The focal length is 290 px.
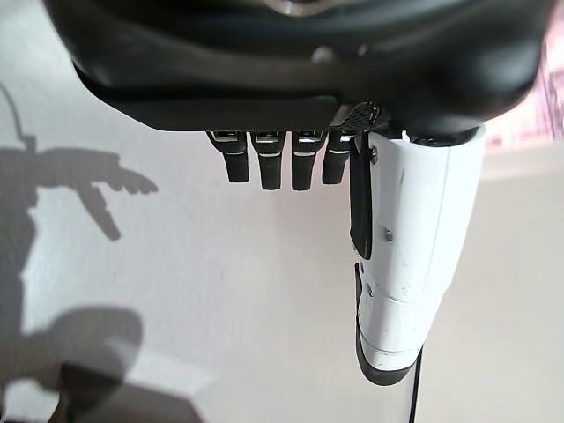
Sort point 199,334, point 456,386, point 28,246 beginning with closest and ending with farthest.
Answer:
1. point 28,246
2. point 199,334
3. point 456,386

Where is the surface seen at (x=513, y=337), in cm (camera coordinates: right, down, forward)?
(81.4, 47.2, 103.2)

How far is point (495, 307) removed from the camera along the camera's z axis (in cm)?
109.6

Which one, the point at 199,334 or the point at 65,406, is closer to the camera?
the point at 65,406

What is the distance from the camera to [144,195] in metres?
0.469

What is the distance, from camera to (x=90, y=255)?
416 millimetres

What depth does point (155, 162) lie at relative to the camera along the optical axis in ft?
1.573

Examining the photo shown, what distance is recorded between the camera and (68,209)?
1.305 feet

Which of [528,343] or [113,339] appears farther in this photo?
[528,343]

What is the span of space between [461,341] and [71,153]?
52.91 inches

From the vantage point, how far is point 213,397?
0.556 meters

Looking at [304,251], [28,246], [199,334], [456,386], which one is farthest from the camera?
[456,386]

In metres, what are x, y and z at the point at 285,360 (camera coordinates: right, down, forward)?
(-0.008, 0.375, 0.698)

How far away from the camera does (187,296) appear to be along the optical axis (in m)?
0.521

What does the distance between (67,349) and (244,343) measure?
31.8 cm

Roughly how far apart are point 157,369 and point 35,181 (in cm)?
34.3

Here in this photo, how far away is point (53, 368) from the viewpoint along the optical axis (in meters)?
0.382

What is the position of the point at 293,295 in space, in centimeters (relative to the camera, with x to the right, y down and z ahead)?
(1.2, 22.4, 72.4)

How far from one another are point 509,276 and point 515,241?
0.153 m

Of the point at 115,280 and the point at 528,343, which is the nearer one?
the point at 115,280

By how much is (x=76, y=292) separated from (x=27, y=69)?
303 mm

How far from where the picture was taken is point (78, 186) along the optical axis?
0.407 metres

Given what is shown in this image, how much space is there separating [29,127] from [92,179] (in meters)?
0.093
